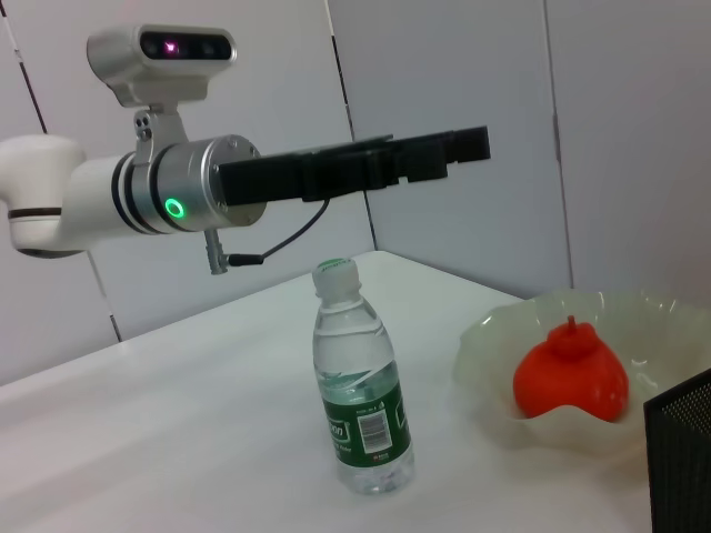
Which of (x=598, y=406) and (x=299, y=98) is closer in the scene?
(x=598, y=406)

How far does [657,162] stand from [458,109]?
266mm

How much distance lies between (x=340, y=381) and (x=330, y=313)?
4.9cm

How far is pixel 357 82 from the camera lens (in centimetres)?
95.5

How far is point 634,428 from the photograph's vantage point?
1.497 feet

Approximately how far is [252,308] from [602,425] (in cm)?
57.4

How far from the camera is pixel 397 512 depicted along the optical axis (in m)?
0.488

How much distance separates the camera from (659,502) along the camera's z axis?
0.385 meters

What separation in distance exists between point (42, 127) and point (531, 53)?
57.8 cm

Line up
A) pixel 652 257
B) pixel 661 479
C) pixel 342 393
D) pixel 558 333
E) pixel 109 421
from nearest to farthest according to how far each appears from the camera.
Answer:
pixel 661 479
pixel 342 393
pixel 558 333
pixel 652 257
pixel 109 421

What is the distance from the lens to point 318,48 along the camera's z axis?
956mm

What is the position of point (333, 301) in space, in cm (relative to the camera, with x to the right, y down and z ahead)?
(-2.0, 2.3, 46.9)

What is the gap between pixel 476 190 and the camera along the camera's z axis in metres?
0.807

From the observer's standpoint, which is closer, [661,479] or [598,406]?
[661,479]

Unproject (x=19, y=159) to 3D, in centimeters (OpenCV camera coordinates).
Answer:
(-23.6, -7.5, 46.7)

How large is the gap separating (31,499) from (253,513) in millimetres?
223

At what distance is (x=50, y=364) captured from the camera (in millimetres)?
889

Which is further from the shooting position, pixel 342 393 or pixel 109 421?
pixel 109 421

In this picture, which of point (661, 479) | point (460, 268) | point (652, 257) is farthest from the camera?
point (460, 268)

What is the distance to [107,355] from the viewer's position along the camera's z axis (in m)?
0.874

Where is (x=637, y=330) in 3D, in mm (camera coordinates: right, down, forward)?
(245, 55, 606)

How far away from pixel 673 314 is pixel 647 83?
0.197m

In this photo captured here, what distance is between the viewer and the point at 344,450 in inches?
19.54
